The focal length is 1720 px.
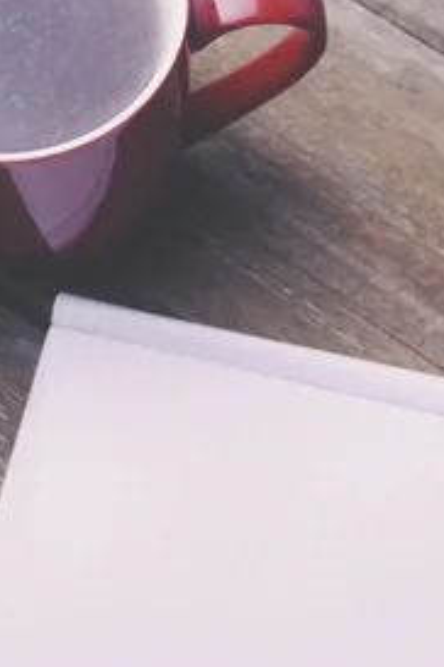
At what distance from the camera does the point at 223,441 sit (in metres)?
0.66

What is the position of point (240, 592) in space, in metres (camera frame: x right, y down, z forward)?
(0.01, 0.10, 0.65)

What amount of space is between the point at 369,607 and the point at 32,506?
13cm

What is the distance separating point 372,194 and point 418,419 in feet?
0.31

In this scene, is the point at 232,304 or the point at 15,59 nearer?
the point at 15,59

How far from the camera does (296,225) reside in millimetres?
692

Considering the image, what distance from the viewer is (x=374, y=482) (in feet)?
2.15

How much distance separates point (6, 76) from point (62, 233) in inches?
3.0

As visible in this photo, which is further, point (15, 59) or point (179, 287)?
point (179, 287)

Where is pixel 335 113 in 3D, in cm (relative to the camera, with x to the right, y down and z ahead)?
(5, -9, 70)

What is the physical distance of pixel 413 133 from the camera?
69 cm

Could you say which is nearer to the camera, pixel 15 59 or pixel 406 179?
pixel 15 59

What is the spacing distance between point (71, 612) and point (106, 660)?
22 mm

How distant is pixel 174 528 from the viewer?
66 centimetres

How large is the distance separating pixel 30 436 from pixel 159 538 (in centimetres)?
6

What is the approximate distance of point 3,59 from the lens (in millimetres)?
576

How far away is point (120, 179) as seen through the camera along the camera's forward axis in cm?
60

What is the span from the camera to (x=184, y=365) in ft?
2.20

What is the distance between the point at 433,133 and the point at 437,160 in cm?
1

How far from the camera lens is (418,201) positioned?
69cm

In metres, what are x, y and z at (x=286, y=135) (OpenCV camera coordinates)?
(0.03, -0.08, 0.70)
